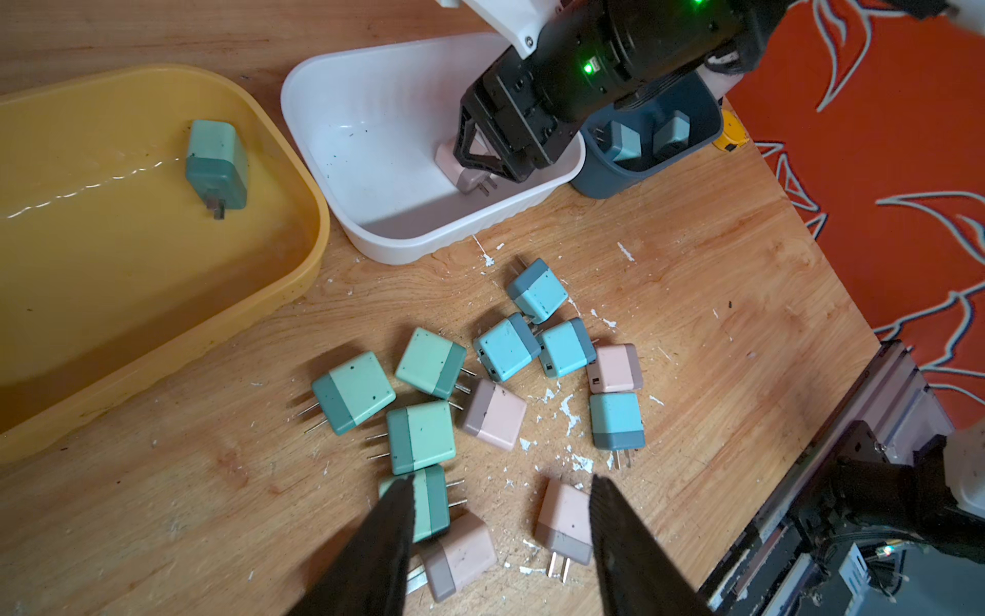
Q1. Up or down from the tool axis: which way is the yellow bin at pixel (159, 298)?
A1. down

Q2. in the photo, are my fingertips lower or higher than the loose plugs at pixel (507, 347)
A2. lower

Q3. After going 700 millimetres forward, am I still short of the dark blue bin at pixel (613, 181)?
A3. no

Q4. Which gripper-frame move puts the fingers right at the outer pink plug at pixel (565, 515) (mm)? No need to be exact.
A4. 52 to the right, 175 down, 106 forward

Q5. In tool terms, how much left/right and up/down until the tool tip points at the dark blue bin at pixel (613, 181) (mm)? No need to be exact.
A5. 122 to the right, 26 up

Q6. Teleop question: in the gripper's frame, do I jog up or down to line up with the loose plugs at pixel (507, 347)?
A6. down

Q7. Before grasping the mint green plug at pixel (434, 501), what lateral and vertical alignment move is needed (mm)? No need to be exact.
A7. 45 to the left, 140 down

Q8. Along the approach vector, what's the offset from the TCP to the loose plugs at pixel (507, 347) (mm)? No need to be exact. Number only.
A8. 182

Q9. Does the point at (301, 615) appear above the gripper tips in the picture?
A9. no

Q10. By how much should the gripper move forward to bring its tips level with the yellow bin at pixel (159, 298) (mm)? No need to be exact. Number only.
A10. 152

